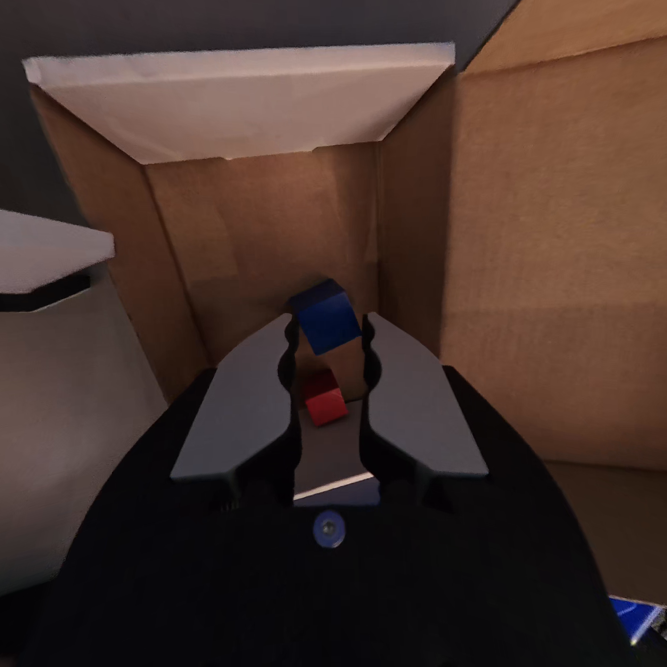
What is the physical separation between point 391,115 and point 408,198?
0.029 meters

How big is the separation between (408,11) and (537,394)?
0.163 m

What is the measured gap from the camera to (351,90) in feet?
0.263

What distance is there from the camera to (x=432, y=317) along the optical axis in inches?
4.56

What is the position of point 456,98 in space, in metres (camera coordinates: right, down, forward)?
(0.036, -0.069, 0.082)

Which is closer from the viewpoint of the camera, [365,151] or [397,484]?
[397,484]

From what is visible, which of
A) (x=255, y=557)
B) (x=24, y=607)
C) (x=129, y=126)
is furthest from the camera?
(x=24, y=607)

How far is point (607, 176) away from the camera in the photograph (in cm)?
8.3

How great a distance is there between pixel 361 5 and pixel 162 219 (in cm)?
11.6

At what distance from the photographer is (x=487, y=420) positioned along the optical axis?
0.249 feet

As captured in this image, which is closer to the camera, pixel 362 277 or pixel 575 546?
pixel 575 546

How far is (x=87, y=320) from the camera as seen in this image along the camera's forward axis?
0.128 meters

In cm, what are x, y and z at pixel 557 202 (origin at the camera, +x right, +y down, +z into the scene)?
(7.0, -4.1, 8.8)

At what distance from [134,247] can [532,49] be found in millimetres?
126

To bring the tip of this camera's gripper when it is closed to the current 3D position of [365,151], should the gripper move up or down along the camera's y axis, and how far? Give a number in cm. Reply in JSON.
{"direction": "up", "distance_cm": 7.6}

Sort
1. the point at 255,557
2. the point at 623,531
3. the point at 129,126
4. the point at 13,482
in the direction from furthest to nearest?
1. the point at 13,482
2. the point at 623,531
3. the point at 129,126
4. the point at 255,557

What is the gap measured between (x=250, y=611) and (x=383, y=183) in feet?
0.479

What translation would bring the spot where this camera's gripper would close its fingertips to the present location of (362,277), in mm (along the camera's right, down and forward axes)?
(17, -24, 6)

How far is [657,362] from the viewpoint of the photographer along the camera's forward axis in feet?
0.311

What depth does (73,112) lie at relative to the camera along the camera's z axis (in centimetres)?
6.9

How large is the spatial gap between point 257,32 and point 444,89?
0.076 m

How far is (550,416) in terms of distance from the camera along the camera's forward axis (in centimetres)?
11.3

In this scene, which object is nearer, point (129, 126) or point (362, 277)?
point (129, 126)

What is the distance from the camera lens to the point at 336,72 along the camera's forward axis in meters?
0.071

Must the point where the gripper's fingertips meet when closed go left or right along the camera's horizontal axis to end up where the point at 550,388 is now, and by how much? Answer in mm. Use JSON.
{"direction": "right", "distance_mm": 86}

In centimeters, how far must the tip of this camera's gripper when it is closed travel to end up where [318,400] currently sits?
4.4

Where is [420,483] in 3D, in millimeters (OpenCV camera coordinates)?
(20, 34, 64)
